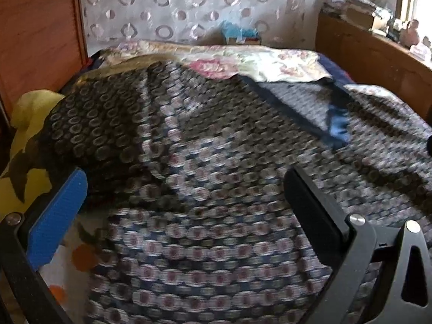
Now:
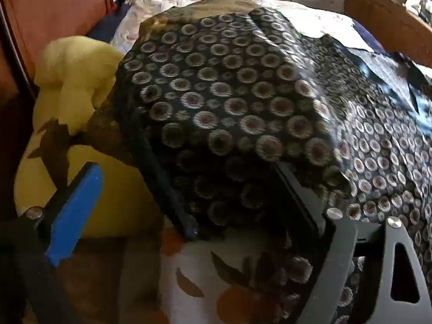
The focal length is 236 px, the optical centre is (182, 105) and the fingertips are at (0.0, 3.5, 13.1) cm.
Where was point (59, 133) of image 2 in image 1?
[22, 159]
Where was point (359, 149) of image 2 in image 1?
[223, 165]
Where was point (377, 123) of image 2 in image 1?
[259, 144]
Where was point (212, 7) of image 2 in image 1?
[127, 65]
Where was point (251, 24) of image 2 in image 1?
[141, 76]
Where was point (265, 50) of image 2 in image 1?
[130, 98]
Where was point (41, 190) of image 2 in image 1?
[8, 202]
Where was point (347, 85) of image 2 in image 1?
[237, 115]
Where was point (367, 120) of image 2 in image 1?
[248, 142]
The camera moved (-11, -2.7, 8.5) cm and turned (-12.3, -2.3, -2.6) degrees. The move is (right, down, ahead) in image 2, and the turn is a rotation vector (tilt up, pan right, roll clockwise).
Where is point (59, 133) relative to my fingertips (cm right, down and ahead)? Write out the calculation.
In image 1: (22, 159)
Lens distortion: too large to triangulate
Depth ≈ 26.8 cm
Right of the camera ≈ -15.6 cm
Down from the camera ≈ 3.6 cm
From the fingertips = (right, down, depth) - fingertips = (-15.6, 3.6, 26.8) - (0.0, 3.5, 13.1) = (-15.6, 0.1, 13.7) cm
Between the fingers? no
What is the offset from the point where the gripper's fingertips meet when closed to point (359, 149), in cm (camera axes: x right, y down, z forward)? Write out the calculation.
In image 1: (223, 165)
Lens distortion: too large to triangulate
Depth ≈ 17.0 cm
Right of the camera ≈ 16.4 cm
Down from the camera ≈ 4.0 cm
From the fingertips = (right, down, depth) - fingertips = (16.4, 4.0, 17.0) - (0.0, 3.5, 13.1) = (16.4, 0.5, 3.9) cm
Between the fingers? no
